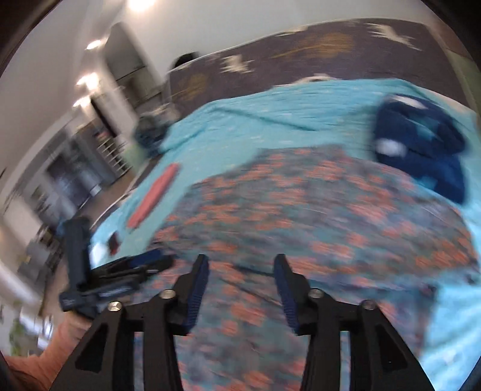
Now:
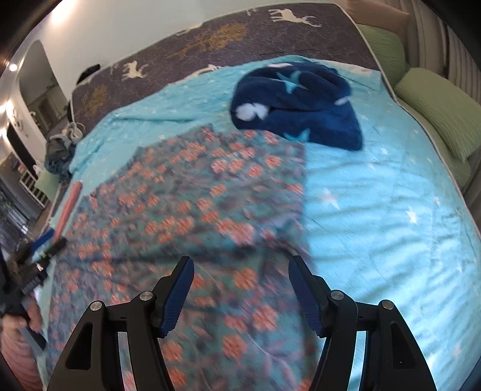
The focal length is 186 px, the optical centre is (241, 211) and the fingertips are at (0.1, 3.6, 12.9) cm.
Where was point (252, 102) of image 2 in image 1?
[396, 139]
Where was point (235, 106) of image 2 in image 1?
[377, 138]
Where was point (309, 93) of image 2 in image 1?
[441, 145]
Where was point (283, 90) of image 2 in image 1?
[417, 133]
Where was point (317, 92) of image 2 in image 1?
[446, 145]
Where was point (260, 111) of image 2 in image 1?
[402, 151]
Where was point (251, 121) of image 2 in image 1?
[392, 158]
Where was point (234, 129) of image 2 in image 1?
[373, 159]
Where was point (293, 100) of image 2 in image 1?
[428, 147]
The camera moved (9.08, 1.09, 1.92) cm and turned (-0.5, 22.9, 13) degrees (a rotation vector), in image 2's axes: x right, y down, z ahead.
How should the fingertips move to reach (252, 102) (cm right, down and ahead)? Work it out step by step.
In image 1: (396, 139)
Lens distortion: too large to triangulate
Depth ~ 23.5 cm
Right of the camera ~ 1.6 cm
Down from the camera ~ -15.8 cm
From the fingertips = (right, down, depth) - fingertips = (1.6, -15.8, 23.5) - (0.1, 3.6, 12.9) = (1.5, -19.4, 10.6) cm
Between the fingers? no
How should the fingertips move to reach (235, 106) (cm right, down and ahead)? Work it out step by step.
In image 1: (377, 138)
Lens distortion: too large to triangulate
Depth ~ 24.2 cm
Right of the camera ~ -0.9 cm
Down from the camera ~ -15.4 cm
From the fingertips = (right, down, depth) - fingertips = (-0.9, -15.4, 24.2) - (0.1, 3.6, 12.9) = (-1.0, -19.0, 11.3) cm
Between the fingers? no
